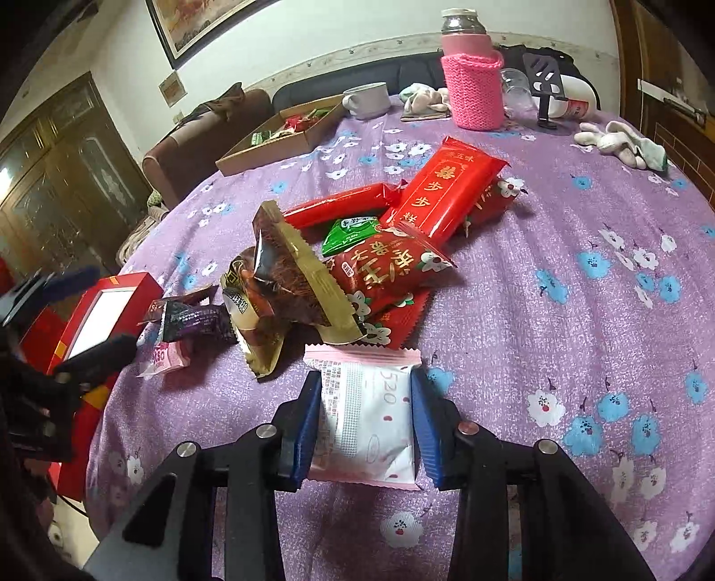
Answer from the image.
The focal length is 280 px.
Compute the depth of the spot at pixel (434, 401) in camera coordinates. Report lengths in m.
0.094 m
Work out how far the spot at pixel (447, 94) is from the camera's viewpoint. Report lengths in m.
0.342 m
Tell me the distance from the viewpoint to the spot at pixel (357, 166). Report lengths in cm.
27.6 cm
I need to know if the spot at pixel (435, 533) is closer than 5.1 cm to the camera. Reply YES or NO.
NO
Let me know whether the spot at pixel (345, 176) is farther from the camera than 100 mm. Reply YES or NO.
YES
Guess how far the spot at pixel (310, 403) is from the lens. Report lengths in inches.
3.7 in
